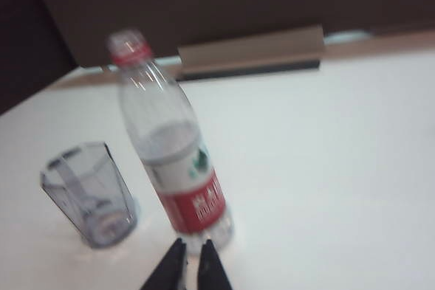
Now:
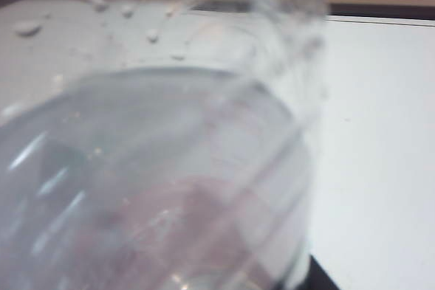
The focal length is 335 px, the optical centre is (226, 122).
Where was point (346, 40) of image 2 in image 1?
[259, 90]
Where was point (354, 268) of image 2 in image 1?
[252, 184]
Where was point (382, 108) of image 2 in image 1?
[272, 123]
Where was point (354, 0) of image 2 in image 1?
[267, 63]
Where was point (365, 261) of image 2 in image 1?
[257, 181]
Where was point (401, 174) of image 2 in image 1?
[275, 150]
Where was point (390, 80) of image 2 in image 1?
[278, 109]
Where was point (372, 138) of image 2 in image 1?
[266, 138]
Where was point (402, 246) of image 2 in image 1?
[271, 174]
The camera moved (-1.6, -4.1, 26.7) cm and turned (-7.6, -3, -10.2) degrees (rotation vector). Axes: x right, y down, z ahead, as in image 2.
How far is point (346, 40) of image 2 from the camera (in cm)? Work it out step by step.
Match in image 1: (259, 90)
Lens distortion: small
With the camera's turn undone = (259, 90) rotated by (7.6, 3, 10.2) degrees = (287, 52)
Parallax in x = 287 − 346 = -59 px
Pixels from centre = 287 − 226 = 61 px
Depth = (focal length × move right − pixels from centre × move ahead) / parallax = (335 × (-1.6) − 61 × 26.7) / (-59) = (-536 − 1628.7) / (-59) = -2164.7 / (-59) = 36.7 cm
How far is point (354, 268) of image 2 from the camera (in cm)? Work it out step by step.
Match in image 1: (252, 184)
Lens distortion: small
With the camera's turn undone = (252, 184) rotated by (7.6, 3, 10.2) degrees = (262, 144)
Parallax in y = 144 − 268 = -124 px
Pixels from centre = 144 − 122 = 22 px
Depth = (focal length × move down − pixels from centre × move ahead) / parallax = (335 × (-4.1) − 22 × 26.7) / (-124) = (-1373.5 − 587.4) / (-124) = -1960.9 / (-124) = 15.8 cm
